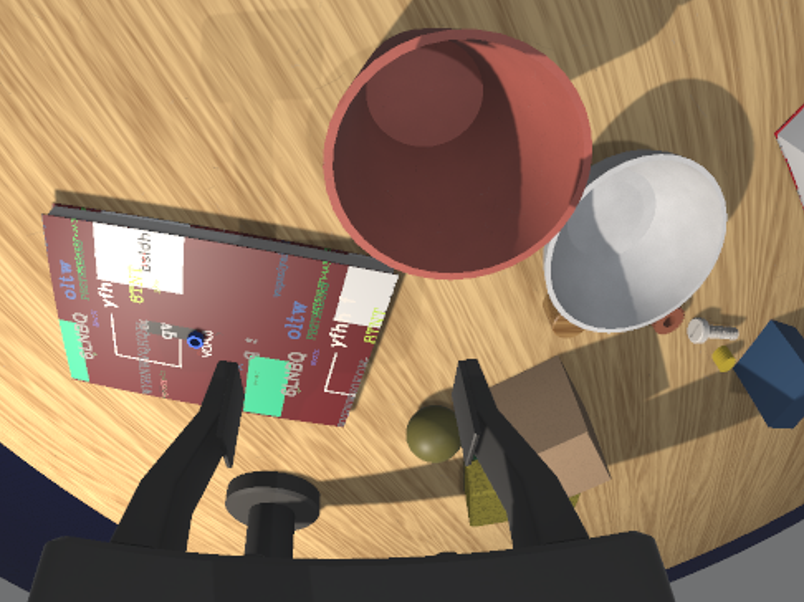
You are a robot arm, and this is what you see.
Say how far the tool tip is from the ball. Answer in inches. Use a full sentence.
From the fingertips, the distance to the ball comes to 8 in.
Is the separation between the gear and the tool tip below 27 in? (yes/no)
Yes.
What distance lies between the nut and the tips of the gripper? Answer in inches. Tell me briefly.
The nut sits 7 in from the gripper's fingertips.
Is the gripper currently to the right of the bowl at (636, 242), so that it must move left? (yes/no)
No.
